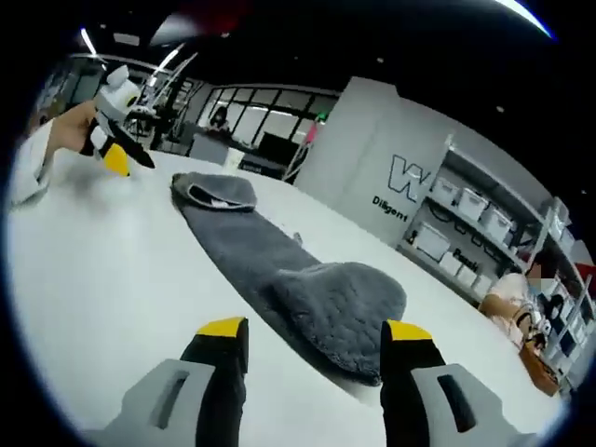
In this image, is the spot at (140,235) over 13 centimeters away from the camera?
Yes
